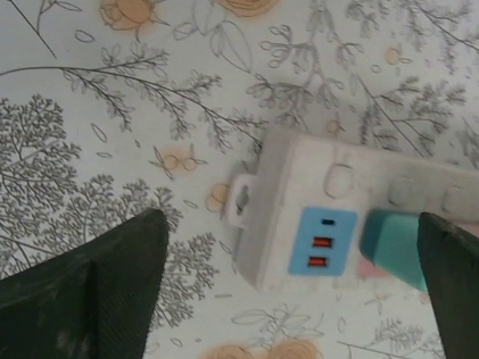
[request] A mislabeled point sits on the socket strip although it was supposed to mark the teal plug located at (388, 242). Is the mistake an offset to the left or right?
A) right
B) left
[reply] B
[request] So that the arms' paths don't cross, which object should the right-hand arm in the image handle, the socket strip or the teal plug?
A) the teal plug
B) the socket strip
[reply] A
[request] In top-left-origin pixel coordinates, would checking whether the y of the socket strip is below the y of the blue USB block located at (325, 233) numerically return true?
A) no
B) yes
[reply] B
